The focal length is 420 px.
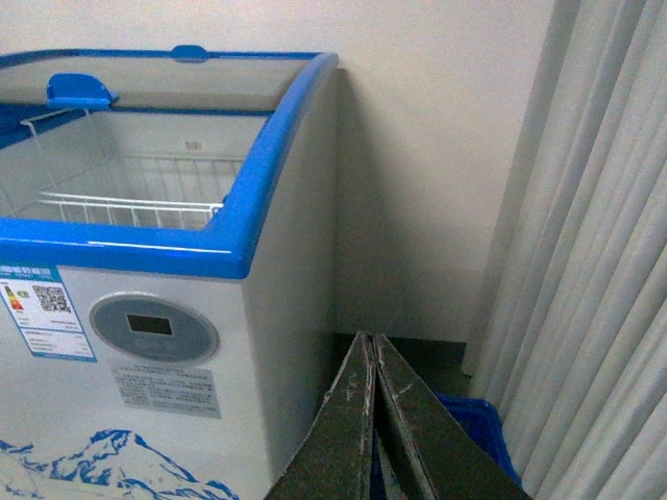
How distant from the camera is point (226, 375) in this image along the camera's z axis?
37.4 centimetres

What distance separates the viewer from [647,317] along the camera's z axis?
424 mm

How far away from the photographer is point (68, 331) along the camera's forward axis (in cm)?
37.1

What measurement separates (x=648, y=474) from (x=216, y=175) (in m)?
0.79

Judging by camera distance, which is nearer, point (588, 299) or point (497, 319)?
point (588, 299)

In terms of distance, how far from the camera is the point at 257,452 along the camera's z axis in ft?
1.42

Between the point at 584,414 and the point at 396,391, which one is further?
the point at 584,414

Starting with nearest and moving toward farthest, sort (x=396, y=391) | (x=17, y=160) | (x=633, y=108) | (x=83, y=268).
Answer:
(x=396, y=391) < (x=83, y=268) < (x=633, y=108) < (x=17, y=160)

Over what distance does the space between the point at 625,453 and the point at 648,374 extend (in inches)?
4.06

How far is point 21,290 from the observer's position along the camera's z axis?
350mm

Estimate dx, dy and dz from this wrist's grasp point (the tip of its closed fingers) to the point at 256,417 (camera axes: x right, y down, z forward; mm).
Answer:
(-83, 135, 301)

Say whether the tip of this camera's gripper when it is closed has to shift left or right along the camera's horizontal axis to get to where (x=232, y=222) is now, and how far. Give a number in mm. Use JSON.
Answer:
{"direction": "left", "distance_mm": 88}

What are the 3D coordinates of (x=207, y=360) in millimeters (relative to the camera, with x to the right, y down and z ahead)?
(-111, 94, 367)

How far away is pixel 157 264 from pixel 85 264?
0.06 metres

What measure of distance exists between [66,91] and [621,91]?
670 mm

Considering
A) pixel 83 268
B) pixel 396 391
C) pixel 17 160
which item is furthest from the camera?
pixel 17 160

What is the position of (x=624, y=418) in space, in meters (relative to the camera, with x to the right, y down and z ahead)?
(0.313, 0.176, 0.442)

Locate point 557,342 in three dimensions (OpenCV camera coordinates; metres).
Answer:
(0.329, 0.129, 0.607)

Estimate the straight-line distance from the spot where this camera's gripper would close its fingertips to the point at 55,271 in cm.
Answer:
33.0

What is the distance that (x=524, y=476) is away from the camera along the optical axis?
26.64 inches

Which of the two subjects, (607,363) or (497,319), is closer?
(607,363)

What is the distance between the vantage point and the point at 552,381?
23.79 inches

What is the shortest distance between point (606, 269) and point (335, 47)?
0.55m

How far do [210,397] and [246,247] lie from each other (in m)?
0.17

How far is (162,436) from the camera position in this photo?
437 mm

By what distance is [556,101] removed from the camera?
62.0 cm

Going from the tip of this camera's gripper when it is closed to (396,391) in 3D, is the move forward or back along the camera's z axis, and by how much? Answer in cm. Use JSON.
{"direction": "back", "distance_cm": 2.3}
